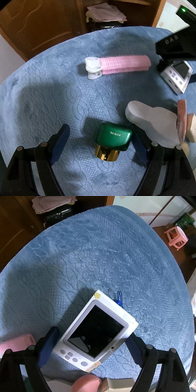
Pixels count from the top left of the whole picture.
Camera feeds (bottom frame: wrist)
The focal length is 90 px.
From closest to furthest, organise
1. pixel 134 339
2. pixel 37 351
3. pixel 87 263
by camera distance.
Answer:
pixel 37 351
pixel 134 339
pixel 87 263

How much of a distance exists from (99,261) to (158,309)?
0.332 ft

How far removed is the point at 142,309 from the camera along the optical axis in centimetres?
10.7

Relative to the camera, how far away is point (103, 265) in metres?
0.10

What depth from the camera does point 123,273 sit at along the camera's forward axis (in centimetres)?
10.6

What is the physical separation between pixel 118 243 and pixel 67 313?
0.11 metres

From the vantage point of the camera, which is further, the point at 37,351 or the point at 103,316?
the point at 103,316

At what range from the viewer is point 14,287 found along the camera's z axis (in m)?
0.09

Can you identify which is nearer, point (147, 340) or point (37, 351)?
point (37, 351)

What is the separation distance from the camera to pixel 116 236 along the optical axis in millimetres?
108

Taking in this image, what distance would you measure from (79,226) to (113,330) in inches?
5.36

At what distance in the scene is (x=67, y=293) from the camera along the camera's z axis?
0.322 feet

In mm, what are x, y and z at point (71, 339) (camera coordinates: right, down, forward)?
(-26, 45, 82)

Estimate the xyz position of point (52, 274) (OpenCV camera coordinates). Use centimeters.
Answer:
(-5.2, -2.4, 9.7)

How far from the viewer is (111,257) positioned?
0.347 ft

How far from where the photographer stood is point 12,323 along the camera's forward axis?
0.283ft

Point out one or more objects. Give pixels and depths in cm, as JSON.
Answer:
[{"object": "blue blanket", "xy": [104, 248], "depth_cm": 10.5}]

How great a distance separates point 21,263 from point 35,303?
6.3cm
